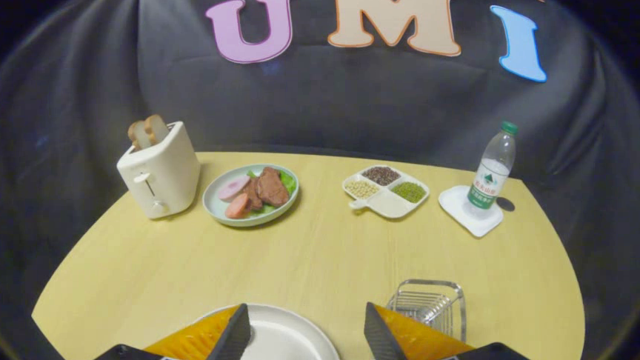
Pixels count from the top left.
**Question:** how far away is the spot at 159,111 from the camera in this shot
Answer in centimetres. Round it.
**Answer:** 80

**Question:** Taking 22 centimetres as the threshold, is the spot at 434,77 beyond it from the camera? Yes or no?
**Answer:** yes

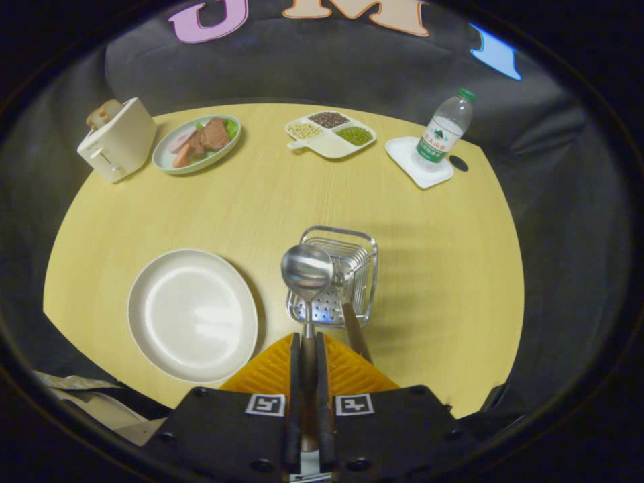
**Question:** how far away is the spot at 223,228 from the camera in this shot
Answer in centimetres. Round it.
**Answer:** 33

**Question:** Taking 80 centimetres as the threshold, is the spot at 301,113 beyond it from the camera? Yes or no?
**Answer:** no

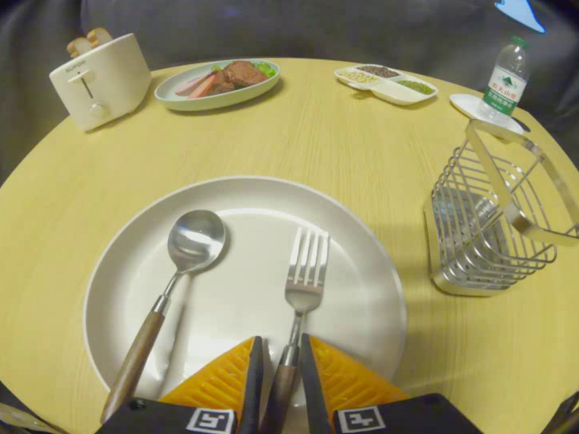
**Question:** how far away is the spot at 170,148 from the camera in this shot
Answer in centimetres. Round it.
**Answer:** 31

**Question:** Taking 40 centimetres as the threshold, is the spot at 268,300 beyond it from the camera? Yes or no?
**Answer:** no

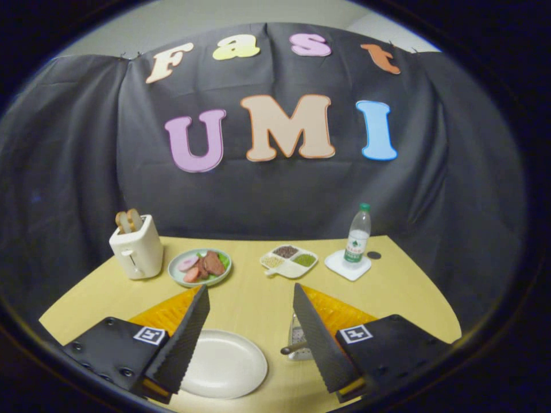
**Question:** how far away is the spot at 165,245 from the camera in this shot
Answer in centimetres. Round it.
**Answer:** 70

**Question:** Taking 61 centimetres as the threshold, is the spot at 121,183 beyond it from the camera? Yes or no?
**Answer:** yes

